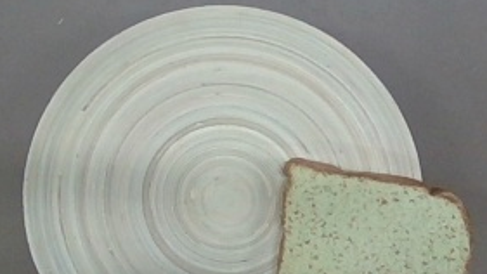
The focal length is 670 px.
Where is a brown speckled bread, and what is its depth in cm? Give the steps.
Position in the image: (373, 245)
Opposite edges: (283, 231), (468, 261)
Size in pixels = sqrt((468 - 283)^2 + (261 - 231)^2) = 187 px
Physical size ≈ 13.8 cm
Depth = focal length * physical size / size in pixels = 670 * 13.8 / 187 = 49.4 cm
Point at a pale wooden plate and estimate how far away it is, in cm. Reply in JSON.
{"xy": [148, 214], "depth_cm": 53.0}
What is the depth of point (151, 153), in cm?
51.9
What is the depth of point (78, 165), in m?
0.507
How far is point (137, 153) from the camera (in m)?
0.517
